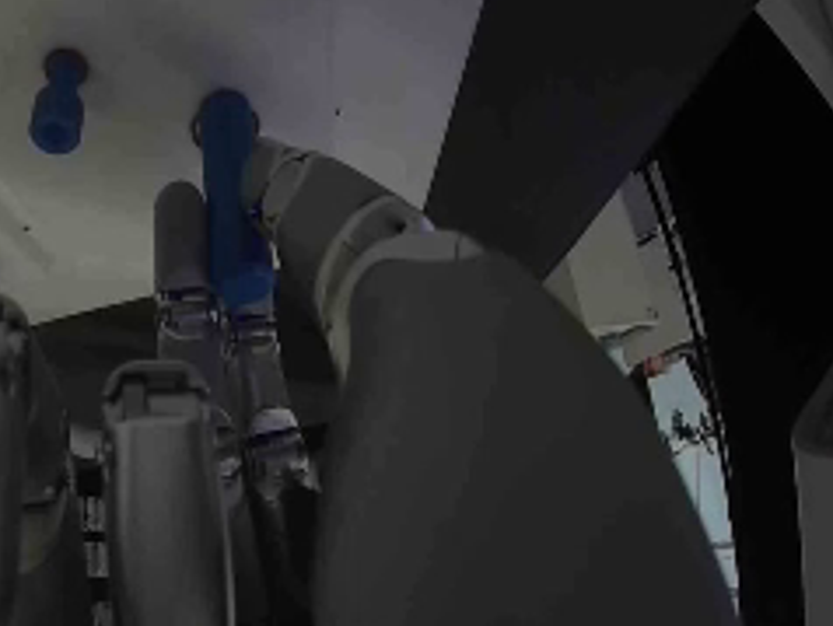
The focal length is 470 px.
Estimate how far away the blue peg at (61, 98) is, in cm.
10.2
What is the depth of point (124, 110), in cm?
12.2
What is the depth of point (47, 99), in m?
0.092
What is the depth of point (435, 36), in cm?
13.4
